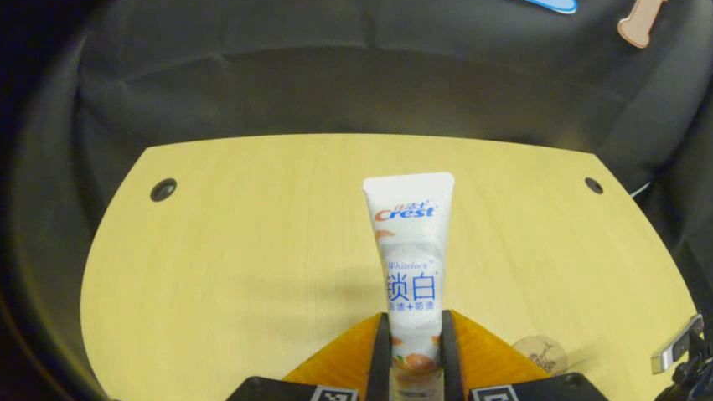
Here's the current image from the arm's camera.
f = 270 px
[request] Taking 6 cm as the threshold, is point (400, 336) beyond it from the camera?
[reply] Yes.
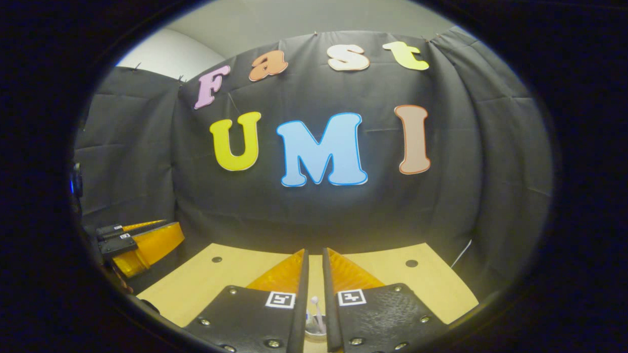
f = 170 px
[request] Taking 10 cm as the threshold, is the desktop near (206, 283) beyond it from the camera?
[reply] Yes.
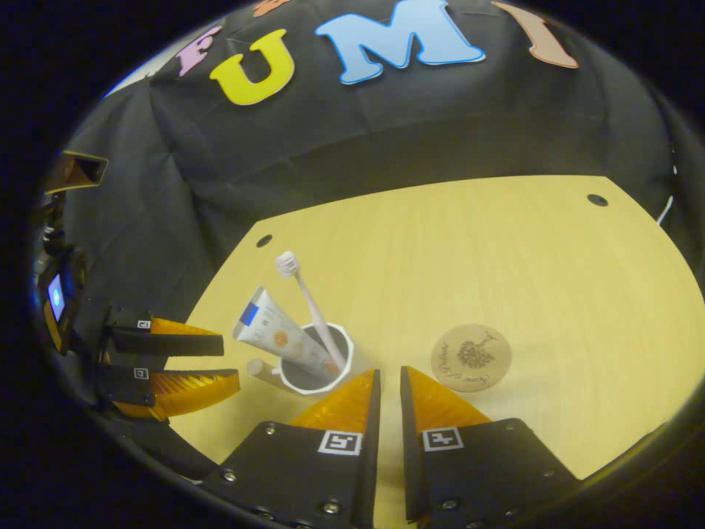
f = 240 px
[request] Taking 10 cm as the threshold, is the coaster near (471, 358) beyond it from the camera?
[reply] Yes.
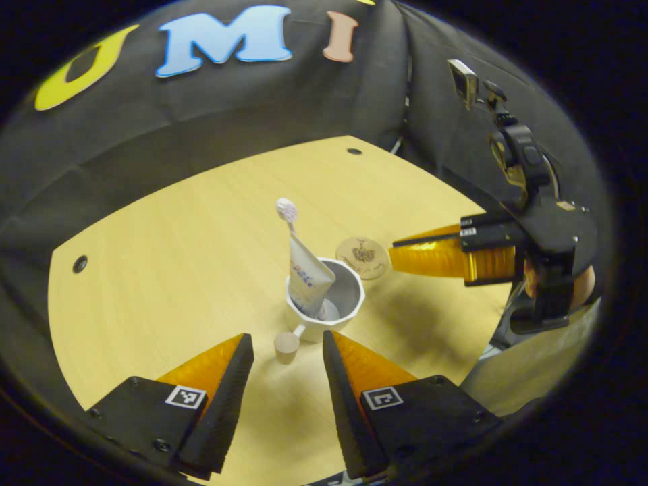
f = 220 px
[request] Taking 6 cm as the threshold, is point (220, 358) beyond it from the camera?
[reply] Yes.
